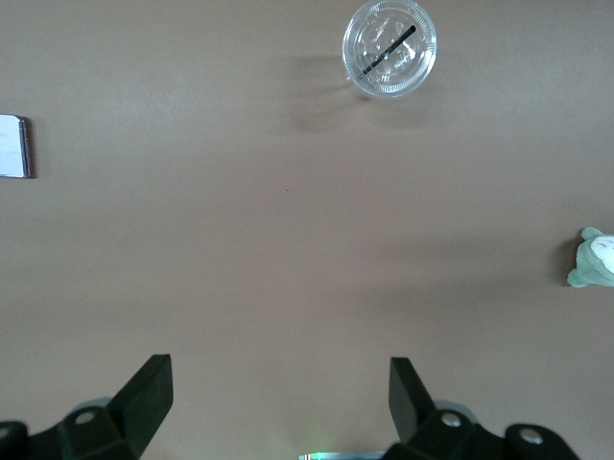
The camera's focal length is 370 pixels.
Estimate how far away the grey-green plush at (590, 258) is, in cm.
56.1
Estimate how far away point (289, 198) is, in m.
0.555
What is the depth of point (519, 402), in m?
0.632
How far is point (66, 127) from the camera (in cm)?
52.9
